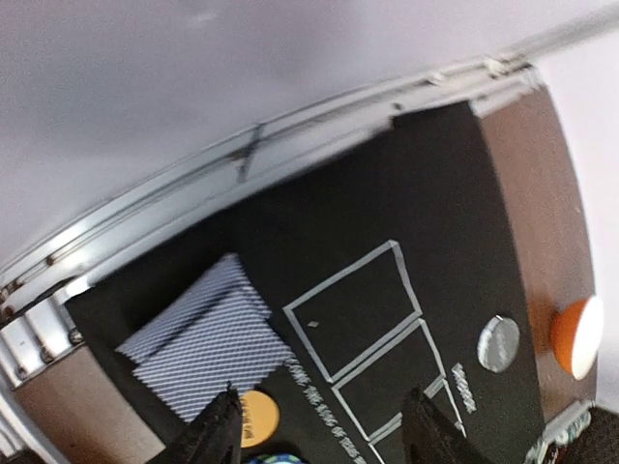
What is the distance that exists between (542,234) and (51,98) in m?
0.477

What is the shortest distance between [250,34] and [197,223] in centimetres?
11.2

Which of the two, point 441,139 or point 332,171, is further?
point 441,139

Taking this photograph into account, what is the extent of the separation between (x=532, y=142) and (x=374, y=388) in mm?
351

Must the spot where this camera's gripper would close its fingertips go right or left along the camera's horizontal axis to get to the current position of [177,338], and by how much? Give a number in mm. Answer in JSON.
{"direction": "left", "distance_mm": 84}

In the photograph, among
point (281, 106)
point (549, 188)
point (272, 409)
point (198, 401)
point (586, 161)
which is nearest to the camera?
point (198, 401)

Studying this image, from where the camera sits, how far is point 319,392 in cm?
22.5

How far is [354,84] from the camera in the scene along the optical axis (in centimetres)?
27.8

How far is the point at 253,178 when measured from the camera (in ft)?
0.826

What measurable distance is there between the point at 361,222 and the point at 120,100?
0.568ft

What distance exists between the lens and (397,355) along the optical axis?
0.832 ft

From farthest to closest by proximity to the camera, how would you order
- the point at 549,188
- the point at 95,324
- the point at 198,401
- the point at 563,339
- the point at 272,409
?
the point at 549,188 > the point at 563,339 > the point at 272,409 > the point at 198,401 > the point at 95,324

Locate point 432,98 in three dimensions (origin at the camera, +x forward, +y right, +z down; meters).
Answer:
(0.329, 0.129, -0.162)

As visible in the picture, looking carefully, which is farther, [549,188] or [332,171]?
[549,188]

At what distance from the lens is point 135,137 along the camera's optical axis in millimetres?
173

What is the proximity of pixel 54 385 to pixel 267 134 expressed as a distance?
25.2cm

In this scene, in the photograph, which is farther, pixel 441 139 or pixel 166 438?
pixel 441 139

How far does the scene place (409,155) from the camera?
0.806 feet

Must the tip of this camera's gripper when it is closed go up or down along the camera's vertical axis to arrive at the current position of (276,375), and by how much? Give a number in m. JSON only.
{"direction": "down", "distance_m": 0.040}

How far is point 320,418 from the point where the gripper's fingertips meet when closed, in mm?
156

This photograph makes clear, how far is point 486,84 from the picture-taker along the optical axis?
1.104 ft

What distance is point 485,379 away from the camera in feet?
0.997

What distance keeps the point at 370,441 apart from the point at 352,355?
0.091m

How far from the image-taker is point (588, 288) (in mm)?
439

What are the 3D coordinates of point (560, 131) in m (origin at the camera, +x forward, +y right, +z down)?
(0.387, 0.372, -0.169)

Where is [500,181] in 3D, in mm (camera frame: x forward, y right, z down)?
(313, 198, -66)

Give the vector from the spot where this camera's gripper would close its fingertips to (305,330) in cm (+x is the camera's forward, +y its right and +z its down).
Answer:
(12.6, -1.0, 0.9)
